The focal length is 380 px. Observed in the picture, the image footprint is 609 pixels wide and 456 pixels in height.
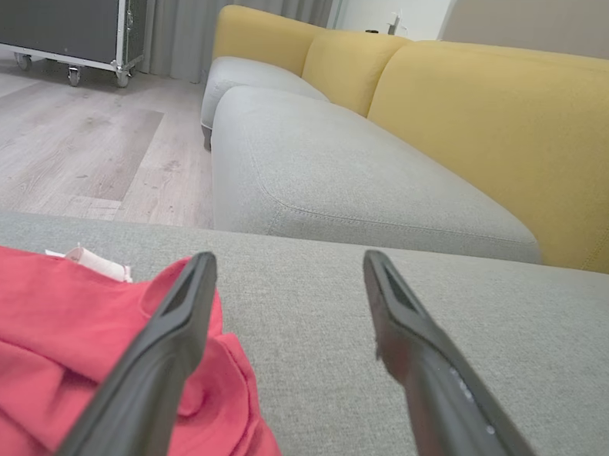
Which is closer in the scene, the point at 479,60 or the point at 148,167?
the point at 479,60

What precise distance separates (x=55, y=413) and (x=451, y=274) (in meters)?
0.350

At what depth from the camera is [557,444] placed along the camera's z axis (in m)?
0.205

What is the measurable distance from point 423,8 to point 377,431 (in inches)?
85.44

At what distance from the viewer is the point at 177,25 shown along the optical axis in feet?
10.089

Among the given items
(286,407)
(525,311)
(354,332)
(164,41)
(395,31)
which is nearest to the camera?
(286,407)

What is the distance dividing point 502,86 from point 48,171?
1311 millimetres

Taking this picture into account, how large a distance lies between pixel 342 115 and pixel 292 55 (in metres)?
1.605

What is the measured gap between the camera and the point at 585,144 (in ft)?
2.339

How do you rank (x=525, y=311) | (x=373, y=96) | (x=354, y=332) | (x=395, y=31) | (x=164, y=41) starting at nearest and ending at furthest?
(x=354, y=332)
(x=525, y=311)
(x=373, y=96)
(x=395, y=31)
(x=164, y=41)

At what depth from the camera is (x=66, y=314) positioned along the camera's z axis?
6.10 inches

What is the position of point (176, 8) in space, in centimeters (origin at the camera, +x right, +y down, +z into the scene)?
(-103.9, -179.2, 301.9)

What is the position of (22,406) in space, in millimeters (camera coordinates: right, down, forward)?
(-89, 56, 111)

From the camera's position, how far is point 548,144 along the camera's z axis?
786 mm

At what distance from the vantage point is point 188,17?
3068 millimetres

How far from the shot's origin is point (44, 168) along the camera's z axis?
1160 millimetres

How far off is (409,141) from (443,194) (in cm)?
62.0

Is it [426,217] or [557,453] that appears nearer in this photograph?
[557,453]

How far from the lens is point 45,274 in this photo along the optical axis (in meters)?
0.165

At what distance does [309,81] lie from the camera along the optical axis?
2.415 metres

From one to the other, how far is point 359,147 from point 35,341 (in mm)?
756

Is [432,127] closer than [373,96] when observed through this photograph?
Yes

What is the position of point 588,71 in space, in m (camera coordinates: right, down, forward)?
(0.565, -0.311, 0.756)
